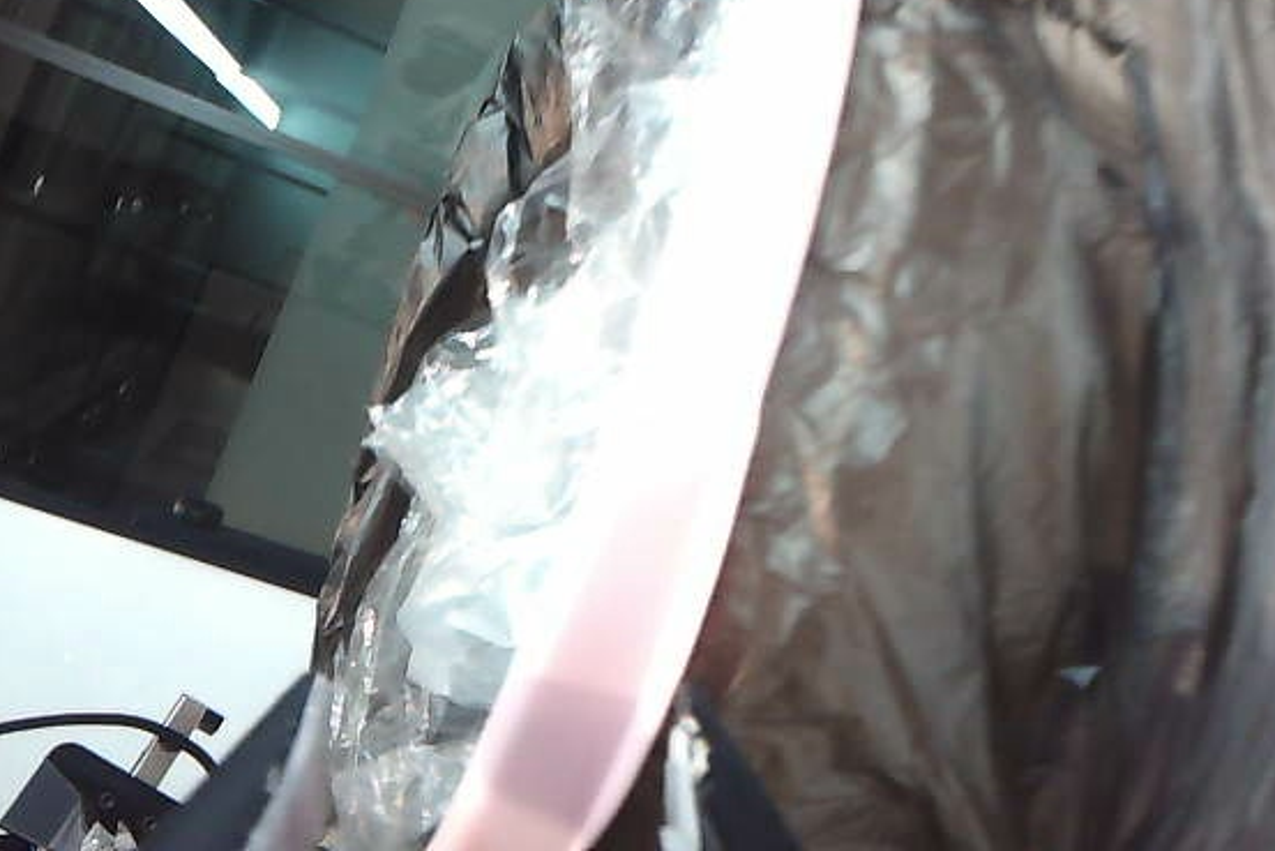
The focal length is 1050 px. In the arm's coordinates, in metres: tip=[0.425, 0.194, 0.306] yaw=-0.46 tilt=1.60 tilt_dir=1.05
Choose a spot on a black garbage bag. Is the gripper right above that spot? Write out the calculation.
Black garbage bag: at (1013, 614)
Going straight down, the gripper lands at: (614, 742)
Gap right in the image ≈ 0.013 m
Gap up in the image ≈ 0.024 m
Image right, in the arm's axes = (cos(yaw), sin(yaw)) = (cos(-0.46), sin(-0.46)) = (0.896, -0.444)
Image up, in the arm's axes = (-sin(yaw), cos(yaw)) = (0.444, 0.896)
Move = gap right * image right + gap up * image up = 0.013 * (0.896, -0.444) + 0.024 * (0.444, 0.896) = (0.022, 0.016) m
Target = tip + move = (0.425, 0.194) + (0.022, 0.016) = (0.447, 0.210) m
Distance to move = sqrt(0.022^2 + 0.016^2) = 0.027 m
Lined up (within 0.02 m)? 0.027 >= 0.02, so no
